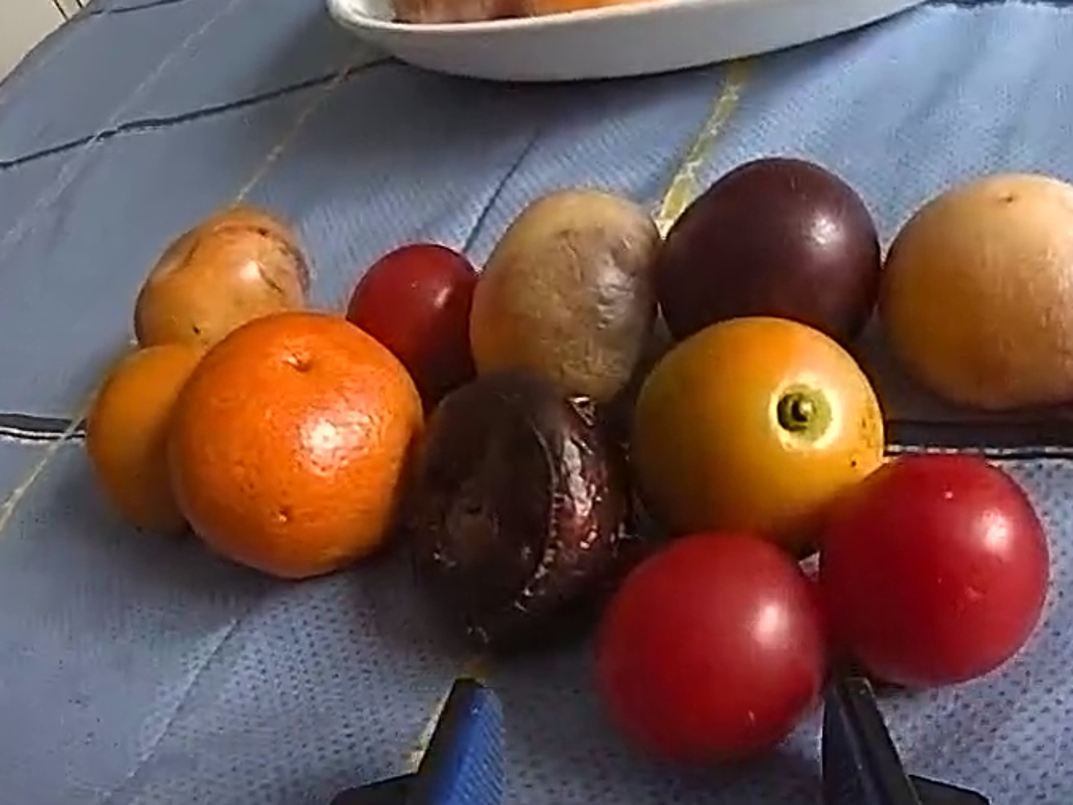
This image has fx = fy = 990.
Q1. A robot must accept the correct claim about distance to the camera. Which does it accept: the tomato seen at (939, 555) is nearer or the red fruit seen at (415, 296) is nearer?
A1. The tomato is nearer

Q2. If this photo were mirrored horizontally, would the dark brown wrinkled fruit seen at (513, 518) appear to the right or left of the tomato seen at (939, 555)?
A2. Right

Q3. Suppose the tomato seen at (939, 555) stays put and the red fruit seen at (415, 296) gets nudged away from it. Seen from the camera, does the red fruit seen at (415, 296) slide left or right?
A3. Left

